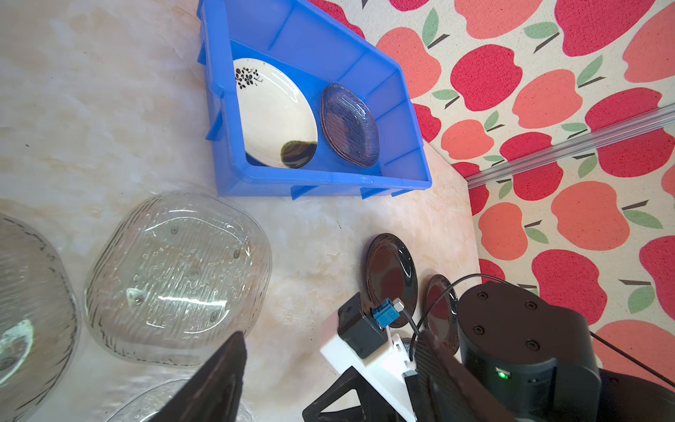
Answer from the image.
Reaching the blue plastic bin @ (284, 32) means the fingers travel 6.4 cm to the left, 14.5 cm up and 35.2 cm forward.
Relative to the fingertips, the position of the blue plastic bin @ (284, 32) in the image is higher.
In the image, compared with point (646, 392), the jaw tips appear higher.
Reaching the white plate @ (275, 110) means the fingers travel 8.0 cm to the left, 5.0 cm up and 31.0 cm forward.
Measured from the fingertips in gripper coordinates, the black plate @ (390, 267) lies 11.1 cm to the right, 20.2 cm down and 28.1 cm forward.
